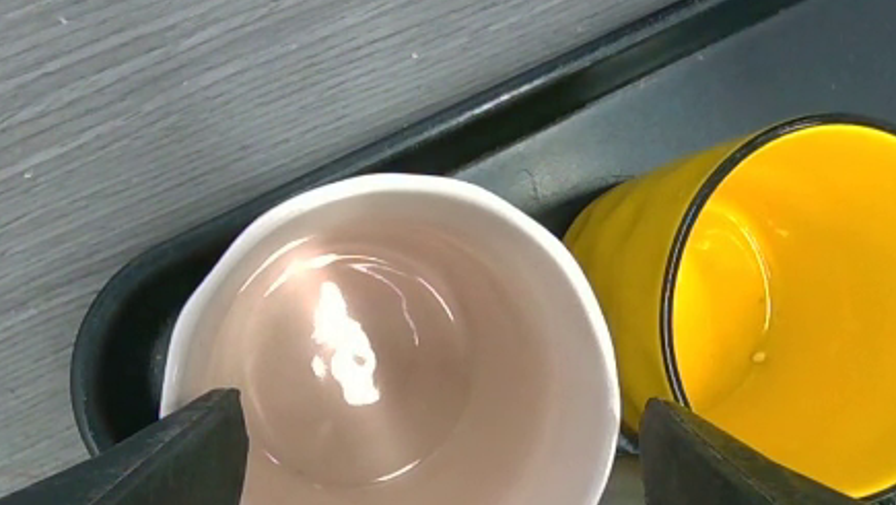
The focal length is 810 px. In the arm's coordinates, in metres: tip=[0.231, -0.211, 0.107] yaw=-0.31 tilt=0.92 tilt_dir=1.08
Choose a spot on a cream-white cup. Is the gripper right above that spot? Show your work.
Cream-white cup: pixel (406, 334)
Spot straight below the gripper: (369, 381)
Gap right in the picture ≈ 0.011 m
Gap up in the picture ≈ 0.013 m
Picture right, in the arm's axes = (cos(yaw), sin(yaw)) = (cos(-0.31), sin(-0.31)) = (0.952, -0.305)
Picture up, in the arm's axes = (-sin(yaw), cos(yaw)) = (0.305, 0.952)
Move = gap right × picture right + gap up × picture up = 0.011 × (0.952, -0.305) + 0.013 × (0.305, 0.952) = (0.014, 0.009) m
Goal = tip + move = (0.231, -0.211) + (0.014, 0.009) = (0.245, -0.202) m
Length of the move = √(0.014² + 0.009²) = 0.017 m
Lined up (within 0.02 m)? 0.017 < 0.02, so yes
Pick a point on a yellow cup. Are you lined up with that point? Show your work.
Yellow cup: pixel (796, 285)
Spot straight below the gripper: (369, 381)
Gap right in the picture ≈ 0.129 m
Gap up in the picture ≈ 0.030 m
Picture right, in the arm's axes = (cos(yaw), sin(yaw)) = (cos(-0.31), sin(-0.31)) = (0.952, -0.305)
Picture up, in the arm's axes = (-sin(yaw), cos(yaw)) = (0.305, 0.952)
Move = gap right × picture right + gap up × picture up = 0.129 × (0.952, -0.305) + 0.030 × (0.305, 0.952) = (0.132, -0.011) m
Goal = tip + move = (0.231, -0.211) + (0.132, -0.011) = (0.363, -0.222) m
Length of the move = √(0.132² + (-0.011)²) = 0.132 m
Lined up (within 0.02 m)? 0.132 ≥ 0.02, so no
